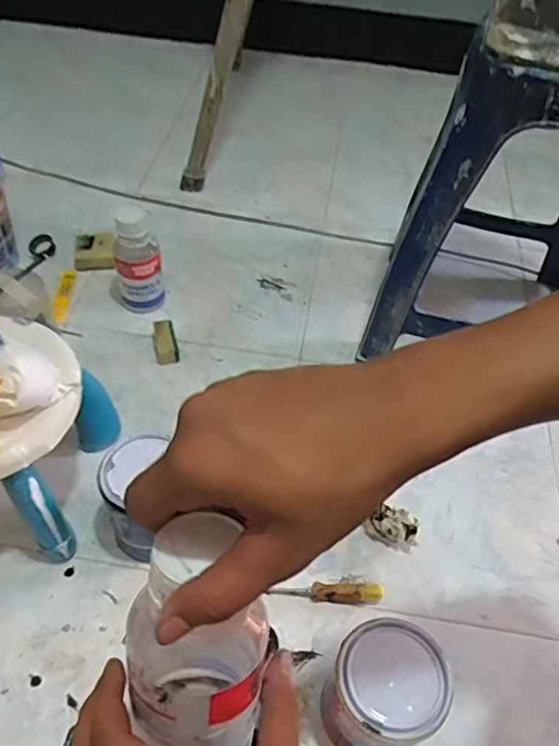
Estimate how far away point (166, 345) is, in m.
0.95
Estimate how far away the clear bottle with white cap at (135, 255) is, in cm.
98.5
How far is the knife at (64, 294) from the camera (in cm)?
103.7
